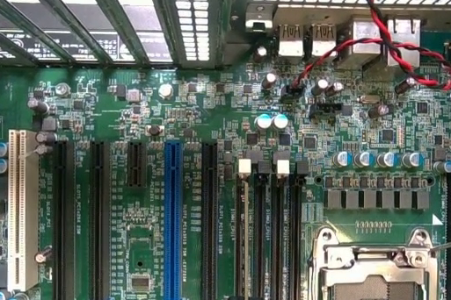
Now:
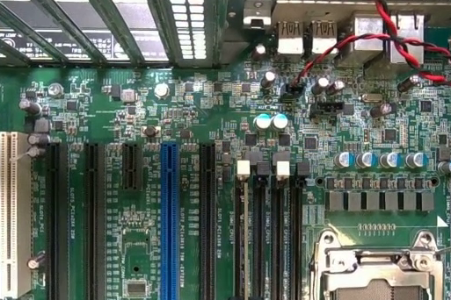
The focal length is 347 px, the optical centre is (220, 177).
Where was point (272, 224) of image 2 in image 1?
[272, 221]
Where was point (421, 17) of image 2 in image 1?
[418, 21]
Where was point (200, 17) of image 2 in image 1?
[205, 21]
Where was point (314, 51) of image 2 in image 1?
[314, 53]
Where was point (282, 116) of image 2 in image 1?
[283, 116]
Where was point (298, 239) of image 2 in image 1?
[297, 236]
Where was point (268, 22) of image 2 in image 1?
[270, 25]
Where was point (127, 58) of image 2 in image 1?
[133, 59]
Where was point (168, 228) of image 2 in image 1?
[171, 224]
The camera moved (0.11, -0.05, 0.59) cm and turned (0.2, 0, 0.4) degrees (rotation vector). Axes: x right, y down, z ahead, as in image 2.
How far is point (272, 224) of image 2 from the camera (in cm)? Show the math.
Match in image 1: (272, 221)
Lens distortion: small
With the camera's turn undone = (272, 221) rotated by (-0.2, 0, -0.4) degrees = (272, 222)
Parallax in y = 222 − 224 = -2 px, too small to triangulate
Depth ≈ 19.4 cm
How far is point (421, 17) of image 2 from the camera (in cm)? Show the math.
Match in image 1: (418, 21)
Lens distortion: small
With the camera's turn undone = (418, 21) rotated by (-0.2, 0, -0.4) degrees = (417, 21)
Parallax in x = 417 − 421 = -4 px, too small to triangulate
Depth ≈ 16.7 cm
